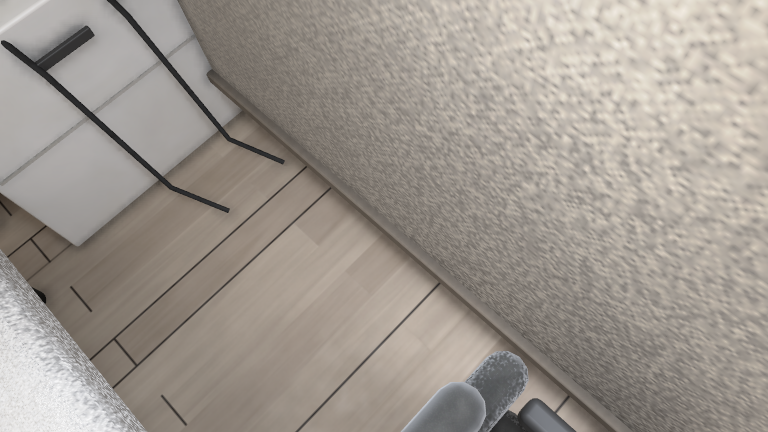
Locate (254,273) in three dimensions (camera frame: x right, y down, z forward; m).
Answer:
(-0.403, 0.179, 1.896)

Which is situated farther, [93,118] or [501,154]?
[93,118]

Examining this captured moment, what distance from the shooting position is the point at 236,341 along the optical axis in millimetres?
1811

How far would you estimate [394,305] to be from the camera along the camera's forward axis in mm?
1826

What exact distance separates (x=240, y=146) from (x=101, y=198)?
0.457 m

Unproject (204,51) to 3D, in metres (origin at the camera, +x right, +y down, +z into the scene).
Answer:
(-0.534, -0.489, 1.811)

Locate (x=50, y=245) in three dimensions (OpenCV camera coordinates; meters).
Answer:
(-1.085, 0.096, 1.981)

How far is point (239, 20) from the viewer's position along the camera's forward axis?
1373mm

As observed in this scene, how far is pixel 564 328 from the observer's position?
1.245 m

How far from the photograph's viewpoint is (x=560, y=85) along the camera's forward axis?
0.700 meters

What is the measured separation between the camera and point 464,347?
1761mm

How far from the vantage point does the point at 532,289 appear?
48.09 inches

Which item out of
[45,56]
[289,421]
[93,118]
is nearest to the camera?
[45,56]

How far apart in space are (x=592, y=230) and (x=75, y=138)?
1418mm

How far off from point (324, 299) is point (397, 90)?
96.4cm

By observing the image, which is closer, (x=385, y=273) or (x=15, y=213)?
(x=385, y=273)

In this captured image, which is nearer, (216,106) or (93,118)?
(93,118)

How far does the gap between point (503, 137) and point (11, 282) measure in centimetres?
100.9

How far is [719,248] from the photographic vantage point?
69.8 centimetres

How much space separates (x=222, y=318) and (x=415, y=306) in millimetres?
585

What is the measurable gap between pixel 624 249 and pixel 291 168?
4.497ft

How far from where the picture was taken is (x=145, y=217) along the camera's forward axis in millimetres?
2001

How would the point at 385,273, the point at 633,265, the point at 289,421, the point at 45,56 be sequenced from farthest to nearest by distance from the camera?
the point at 385,273, the point at 289,421, the point at 45,56, the point at 633,265
